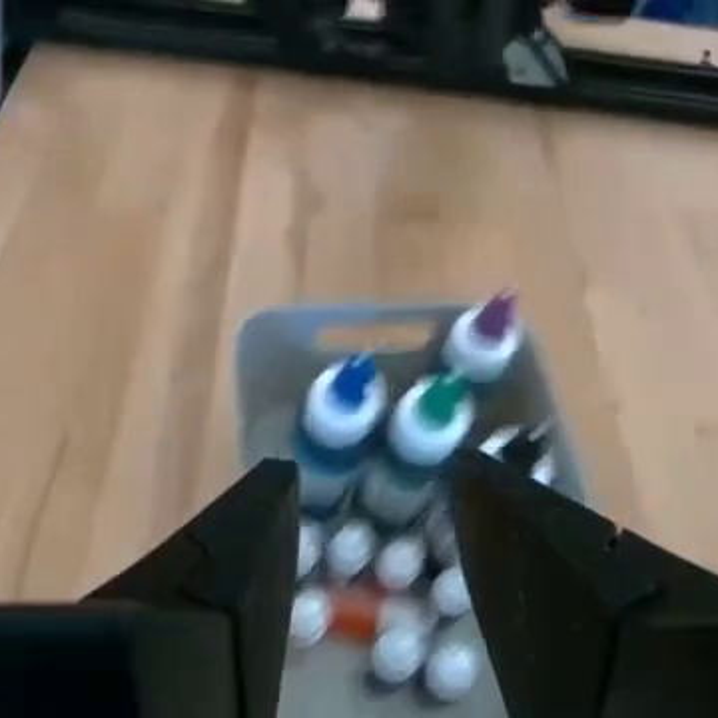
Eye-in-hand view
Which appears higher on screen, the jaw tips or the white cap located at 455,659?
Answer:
the jaw tips
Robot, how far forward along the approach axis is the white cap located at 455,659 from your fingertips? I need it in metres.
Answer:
0.118 metres
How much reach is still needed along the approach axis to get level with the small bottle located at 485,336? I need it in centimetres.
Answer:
16.3 centimetres
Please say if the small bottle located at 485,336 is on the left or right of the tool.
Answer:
right
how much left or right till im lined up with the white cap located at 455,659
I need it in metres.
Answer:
right: 0.049 metres
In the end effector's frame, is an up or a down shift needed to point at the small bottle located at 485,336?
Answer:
down
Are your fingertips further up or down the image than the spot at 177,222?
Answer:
down
